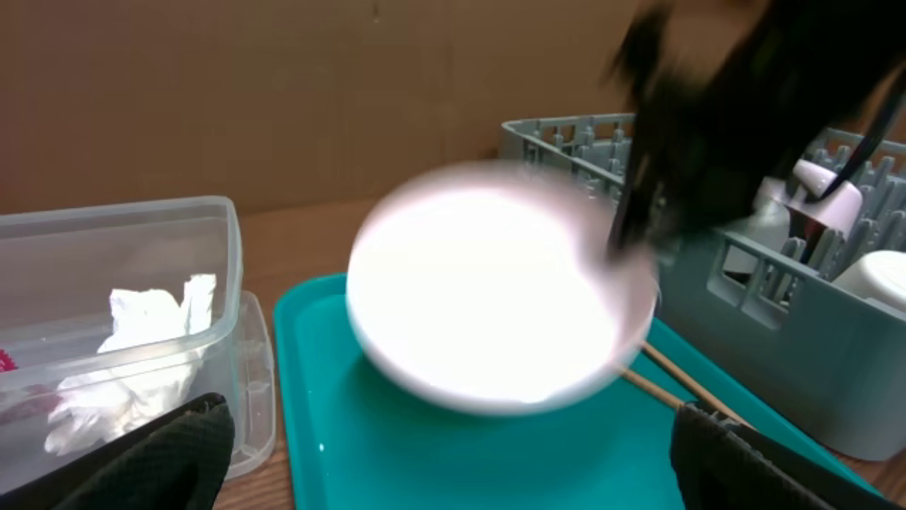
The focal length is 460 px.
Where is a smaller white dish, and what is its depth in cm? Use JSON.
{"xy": [501, 323], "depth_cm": 26.1}
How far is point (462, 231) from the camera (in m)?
0.31
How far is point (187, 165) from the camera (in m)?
0.53
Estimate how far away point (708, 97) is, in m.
0.22
